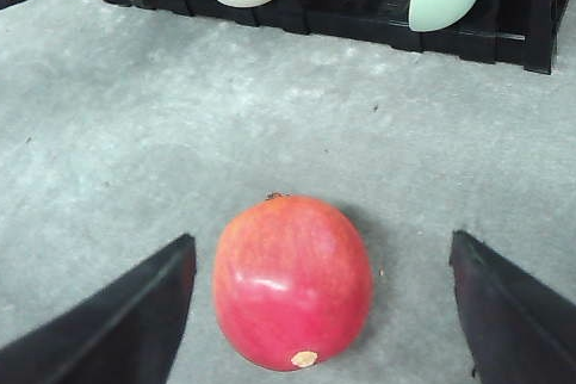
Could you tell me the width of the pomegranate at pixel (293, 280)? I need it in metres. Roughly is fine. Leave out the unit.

0.07

